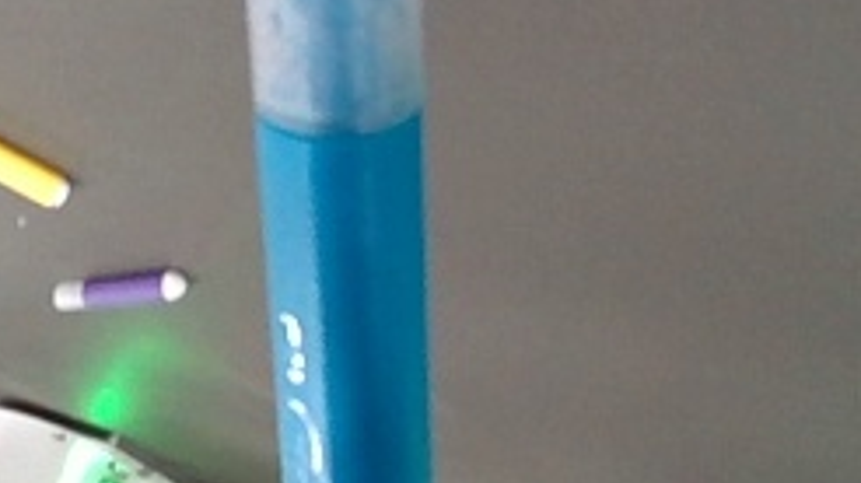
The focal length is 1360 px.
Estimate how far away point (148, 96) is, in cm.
54.5
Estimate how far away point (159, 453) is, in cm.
121.1
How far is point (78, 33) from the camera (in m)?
0.514
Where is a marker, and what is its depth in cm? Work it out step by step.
Location: (341, 376)
Edges: (269, 302), (430, 298)
Apparent span = sqrt((430 - 269)^2 + (302 - 298)^2) = 161 px
Physical span: about 1.6 cm
Distance from the camera = focal length * physical span / apparent span = 1360 * 1.6 / 161 = 13.5 cm
